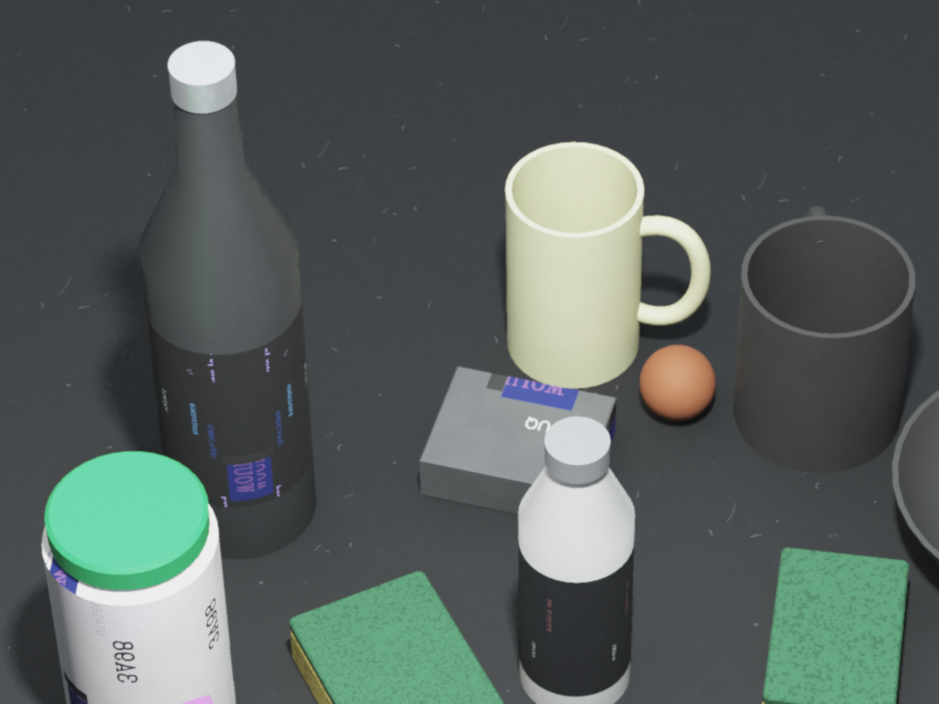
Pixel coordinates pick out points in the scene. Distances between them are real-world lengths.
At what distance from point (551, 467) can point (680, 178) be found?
0.41 metres

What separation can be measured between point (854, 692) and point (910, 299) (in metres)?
0.21

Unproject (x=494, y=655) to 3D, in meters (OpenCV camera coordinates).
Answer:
(0.012, 0.150, 1.703)

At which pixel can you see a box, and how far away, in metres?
(499,436), 1.768 metres

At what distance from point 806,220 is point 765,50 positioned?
26.7 cm

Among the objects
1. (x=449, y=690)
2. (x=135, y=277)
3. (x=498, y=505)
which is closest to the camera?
(x=449, y=690)

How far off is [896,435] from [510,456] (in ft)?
0.68

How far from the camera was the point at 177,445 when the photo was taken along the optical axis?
1.70 meters

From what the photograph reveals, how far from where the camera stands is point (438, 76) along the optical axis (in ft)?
6.57

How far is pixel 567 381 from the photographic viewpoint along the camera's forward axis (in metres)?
1.83

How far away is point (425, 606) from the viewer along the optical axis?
1.69 m

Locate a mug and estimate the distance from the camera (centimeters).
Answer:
(584, 274), 176.8 centimeters

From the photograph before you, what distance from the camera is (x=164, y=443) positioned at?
1.72 meters

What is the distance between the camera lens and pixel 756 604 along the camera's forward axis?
1.72 metres

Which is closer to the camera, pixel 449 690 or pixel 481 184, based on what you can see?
pixel 449 690

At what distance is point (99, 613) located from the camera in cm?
156.5

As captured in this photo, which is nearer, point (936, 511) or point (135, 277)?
point (936, 511)

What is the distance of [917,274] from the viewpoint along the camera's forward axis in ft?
6.18

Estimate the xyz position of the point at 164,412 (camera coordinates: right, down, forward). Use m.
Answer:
(-0.150, 0.030, 1.696)
